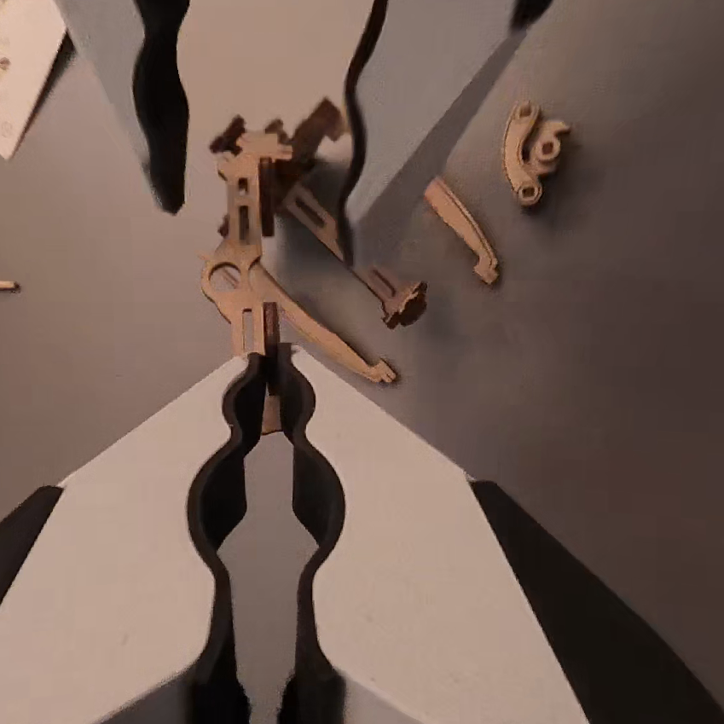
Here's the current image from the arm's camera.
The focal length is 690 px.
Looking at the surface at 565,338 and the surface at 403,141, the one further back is the surface at 565,338.
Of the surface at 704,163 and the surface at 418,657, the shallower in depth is the surface at 418,657.
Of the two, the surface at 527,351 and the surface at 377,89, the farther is the surface at 527,351.
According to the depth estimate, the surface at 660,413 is 22 cm from the camera.
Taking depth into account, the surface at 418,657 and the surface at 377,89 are 9 cm apart.
